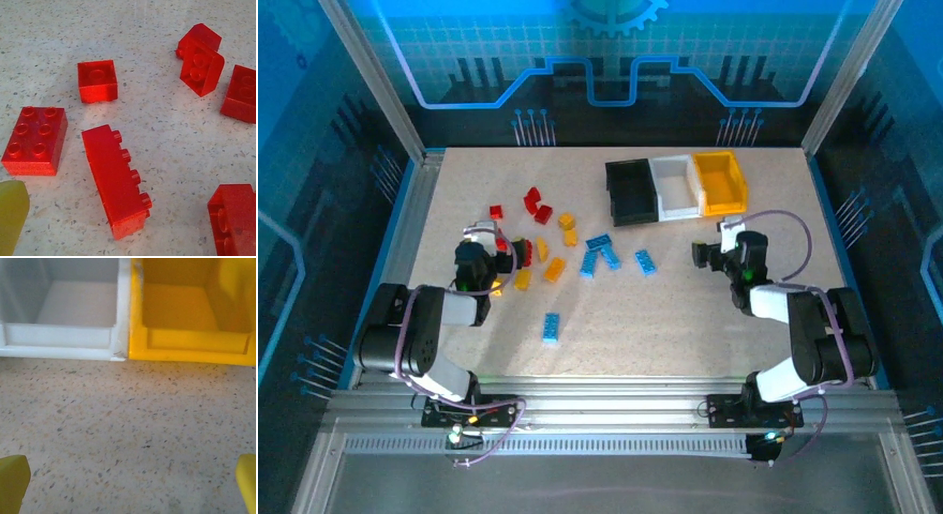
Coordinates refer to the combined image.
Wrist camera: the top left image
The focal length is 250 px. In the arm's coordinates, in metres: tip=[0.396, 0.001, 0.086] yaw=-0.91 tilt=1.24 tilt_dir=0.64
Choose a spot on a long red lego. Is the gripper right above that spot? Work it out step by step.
Long red lego: at (116, 179)
Spot straight below the gripper: (141, 250)
Offset right in the picture ≈ -0.016 m
Offset up in the picture ≈ 0.028 m
Picture right, in the arm's axes = (cos(yaw), sin(yaw)) = (cos(-0.91), sin(-0.91)) = (0.614, -0.790)
Picture up, in the arm's axes = (-sin(yaw), cos(yaw)) = (0.790, 0.614)
Move = offset right × picture right + offset up × picture up = -0.016 × (0.614, -0.790) + 0.028 × (0.790, 0.614) = (0.012, 0.030) m
Target = tip + move = (0.396, 0.001) + (0.012, 0.030) = (0.408, 0.031) m
Length of the move = √(0.012² + 0.030²) = 0.032 m
Lined up (within 0.02 m)? 0.032 ≥ 0.02, so no
